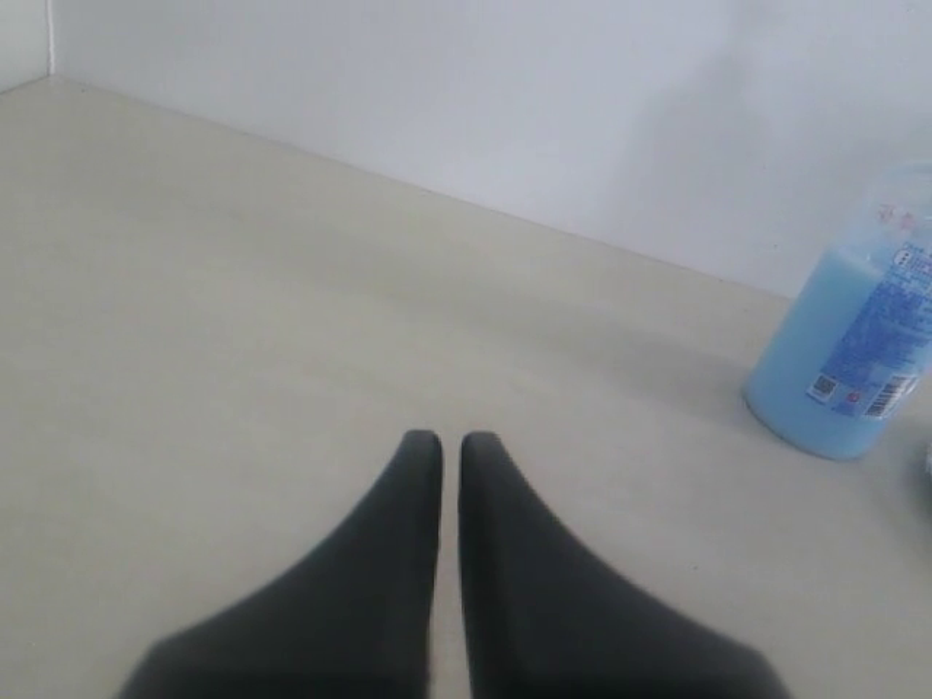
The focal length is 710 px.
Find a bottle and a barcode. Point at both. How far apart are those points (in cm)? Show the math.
Bottle: pixel (849, 353), depth ≈ 45.1 cm
Barcode: pixel (897, 386), depth ≈ 46.0 cm
Gap in the image plane ≈ 4.1 cm
Depth gap = 46.0 - 45.1 = 0.9 cm
Total distance = √(gap in the image plane² + depth gap²) = √(4.1² + 0.9²) = 4.2 cm
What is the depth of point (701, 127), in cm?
62.0
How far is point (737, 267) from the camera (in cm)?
68.2
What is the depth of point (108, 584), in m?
0.290
